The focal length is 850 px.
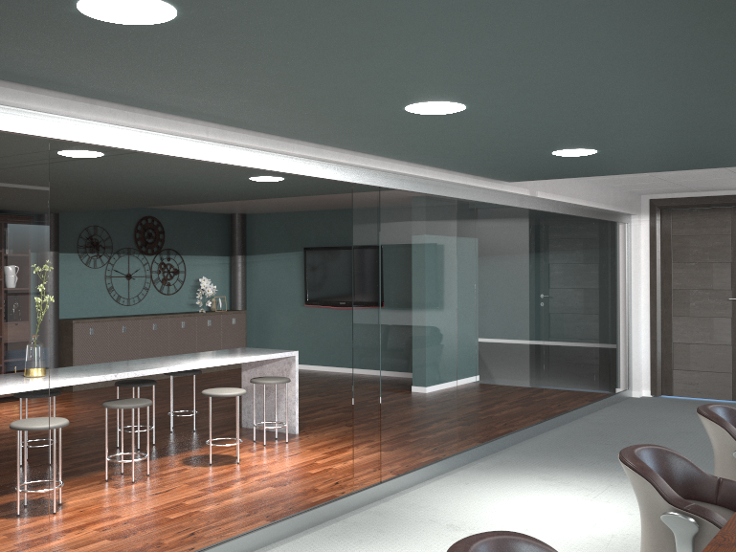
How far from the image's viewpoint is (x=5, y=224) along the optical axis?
3.07 metres

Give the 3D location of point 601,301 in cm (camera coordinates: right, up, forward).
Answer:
(232, -26, 847)

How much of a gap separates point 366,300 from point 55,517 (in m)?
2.13

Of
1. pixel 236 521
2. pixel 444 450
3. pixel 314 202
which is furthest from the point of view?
pixel 314 202

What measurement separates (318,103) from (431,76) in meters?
0.62

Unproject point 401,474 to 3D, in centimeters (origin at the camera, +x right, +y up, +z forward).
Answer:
(21, -124, 533)

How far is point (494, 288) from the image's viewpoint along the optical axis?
6.44m

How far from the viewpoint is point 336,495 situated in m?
5.20

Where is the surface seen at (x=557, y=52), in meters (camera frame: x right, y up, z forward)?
(0.58, 0.68, 2.59)

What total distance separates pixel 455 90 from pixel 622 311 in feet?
21.2

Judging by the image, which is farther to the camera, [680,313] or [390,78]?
[680,313]

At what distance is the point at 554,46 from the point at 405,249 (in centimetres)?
291

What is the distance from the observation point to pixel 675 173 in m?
7.24

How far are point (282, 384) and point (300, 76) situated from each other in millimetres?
4650

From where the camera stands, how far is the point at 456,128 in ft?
13.0

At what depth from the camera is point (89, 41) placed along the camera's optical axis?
2.44 m

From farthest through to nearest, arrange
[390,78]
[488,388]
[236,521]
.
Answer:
[488,388] → [236,521] → [390,78]

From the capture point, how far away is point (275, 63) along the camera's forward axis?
2709 mm

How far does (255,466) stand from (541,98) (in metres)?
3.68

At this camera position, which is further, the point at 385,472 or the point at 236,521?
the point at 385,472

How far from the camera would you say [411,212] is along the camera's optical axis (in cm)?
543

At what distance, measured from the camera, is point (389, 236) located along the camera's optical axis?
5212 mm

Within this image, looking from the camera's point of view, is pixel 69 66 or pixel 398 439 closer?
pixel 69 66
